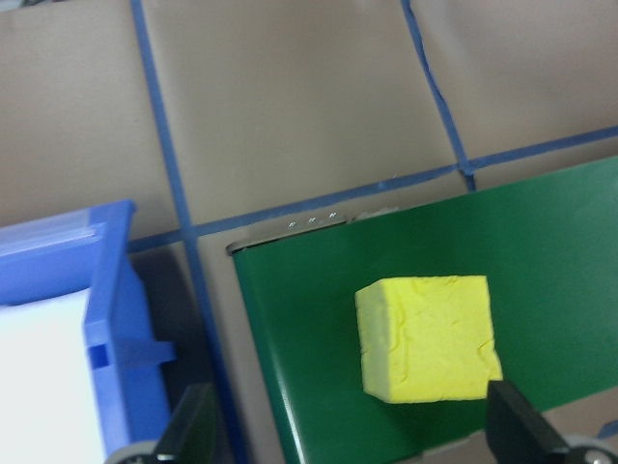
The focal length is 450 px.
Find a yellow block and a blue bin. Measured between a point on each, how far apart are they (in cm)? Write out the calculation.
Yellow block: at (426, 331), depth ≈ 22.9 cm
Blue bin: at (71, 251), depth ≈ 28.6 cm
Difference in the image plane ≈ 21.6 cm
Depth difference = 28.6 - 22.9 = 5.7 cm
Straight-line distance = √(difference in the image plane² + depth difference²) = √(21.6² + 5.7²) = 22.3 cm
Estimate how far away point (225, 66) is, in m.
0.393
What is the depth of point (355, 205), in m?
0.372
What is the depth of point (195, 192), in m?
0.364
